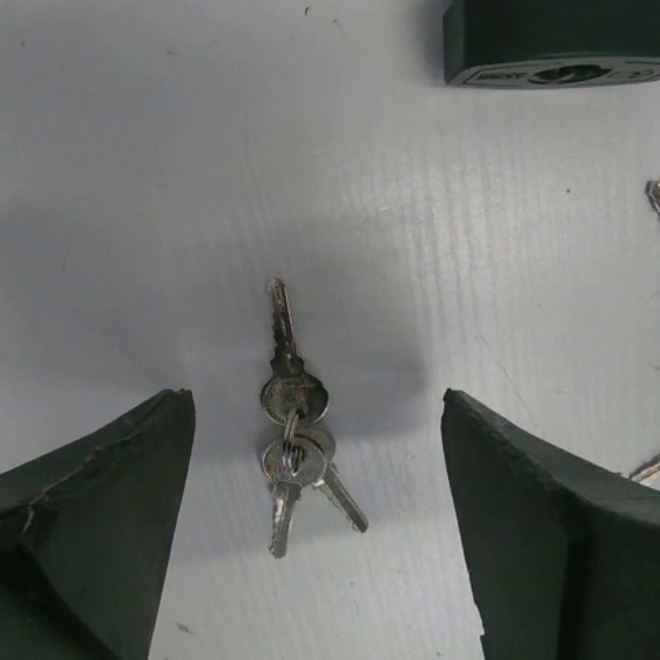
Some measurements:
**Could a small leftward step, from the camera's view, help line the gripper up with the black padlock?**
No.

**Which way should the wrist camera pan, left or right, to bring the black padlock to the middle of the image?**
Right.

